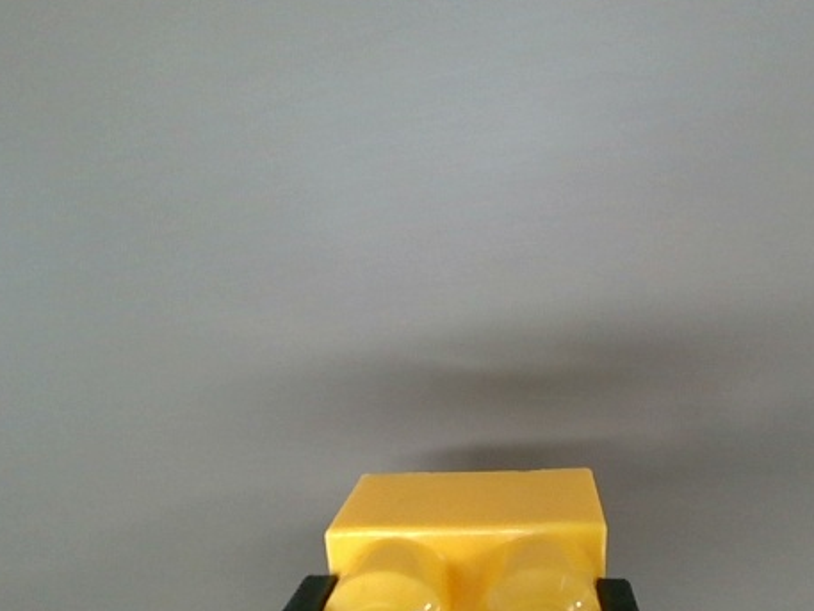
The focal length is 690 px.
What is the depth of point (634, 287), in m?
0.250
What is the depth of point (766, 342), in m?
0.253
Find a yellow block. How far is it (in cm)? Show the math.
Pixel: (455, 562)
Endpoints: (339, 583), (596, 578)
Size in the image = √((596 − 339)² + (583 − 578)²) = 257 px
Real size ≈ 5.5 cm
Distance from the camera = focal length × real size ÷ size in the image = 690 × 5.5 ÷ 257 = 14.8 cm
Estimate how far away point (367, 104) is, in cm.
23.9
